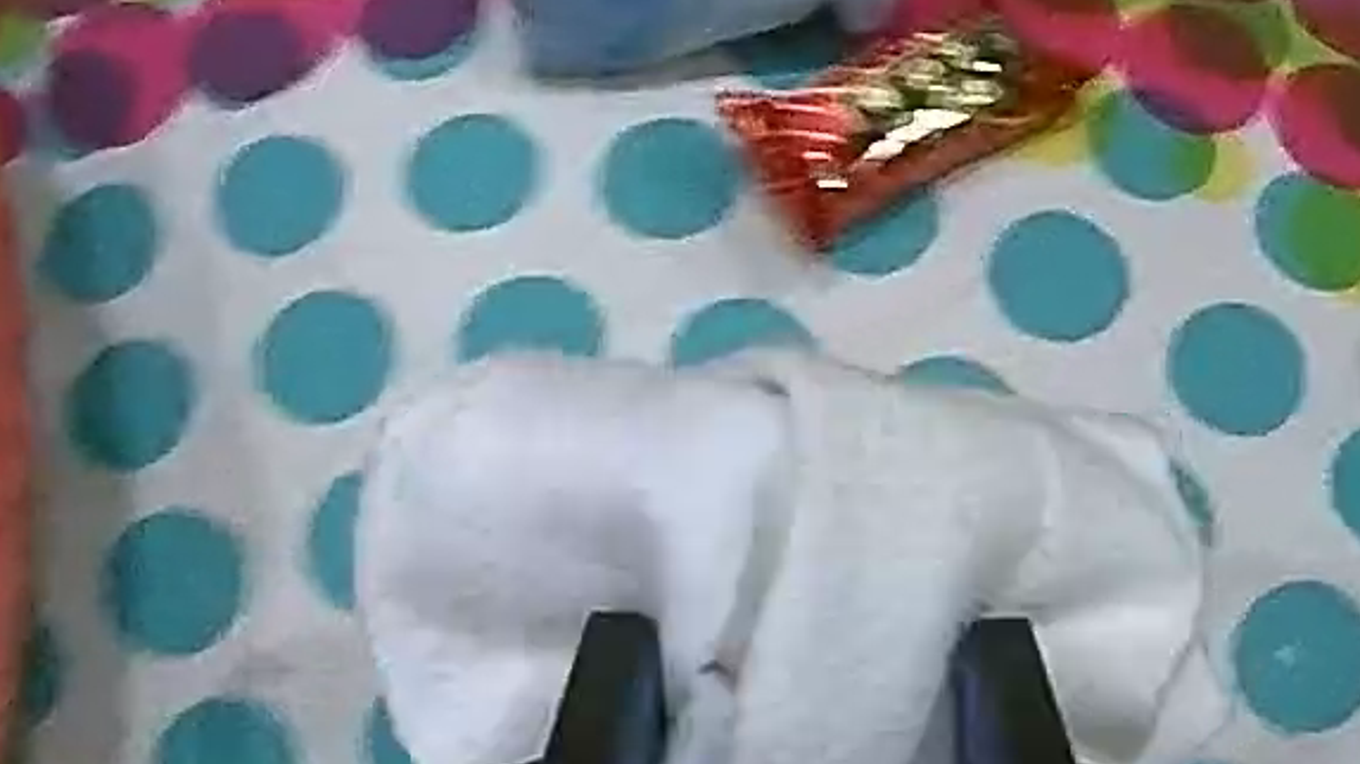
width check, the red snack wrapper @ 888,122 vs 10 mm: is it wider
yes

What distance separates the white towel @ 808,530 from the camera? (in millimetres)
108

